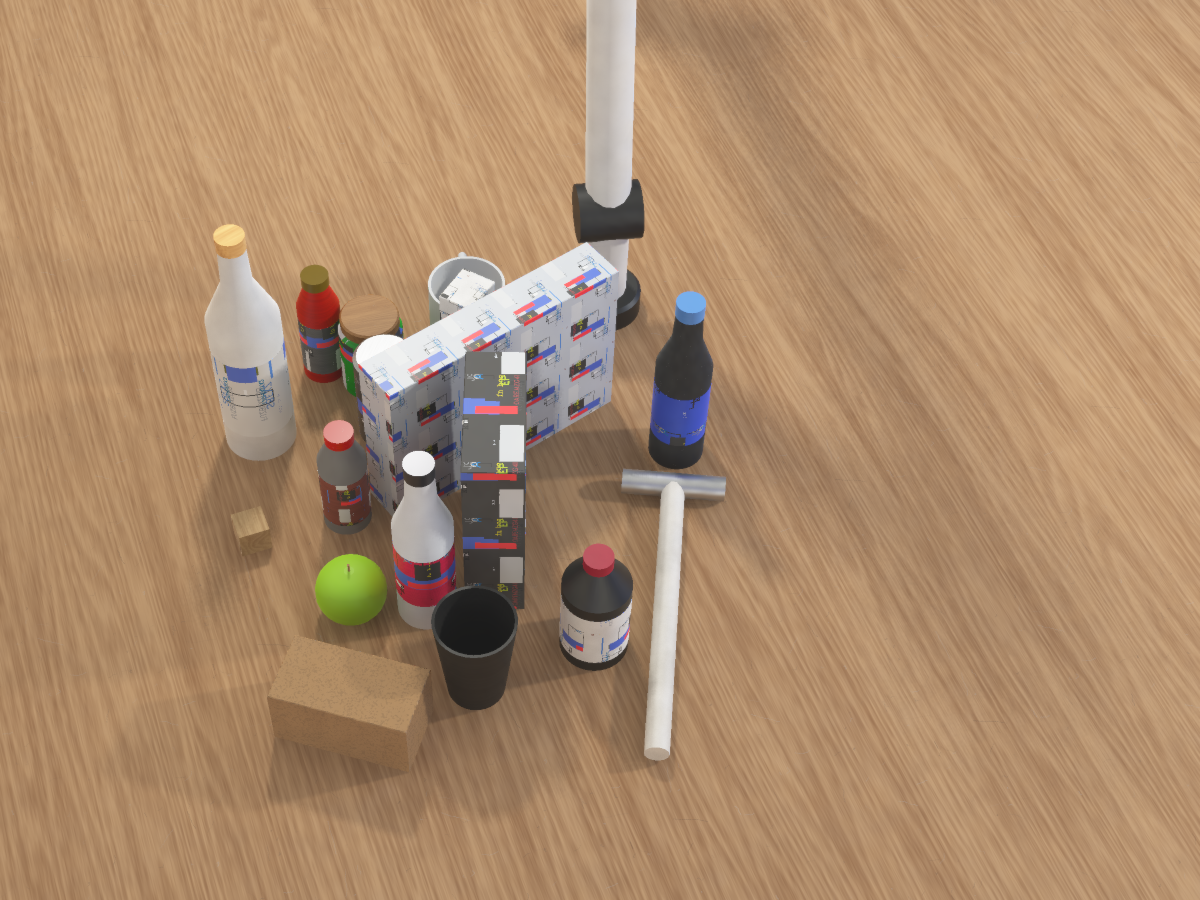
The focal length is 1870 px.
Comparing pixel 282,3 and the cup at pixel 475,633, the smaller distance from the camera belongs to the cup at pixel 475,633.
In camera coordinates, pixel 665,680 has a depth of 1.83 m.
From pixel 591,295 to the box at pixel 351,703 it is 0.49 m.
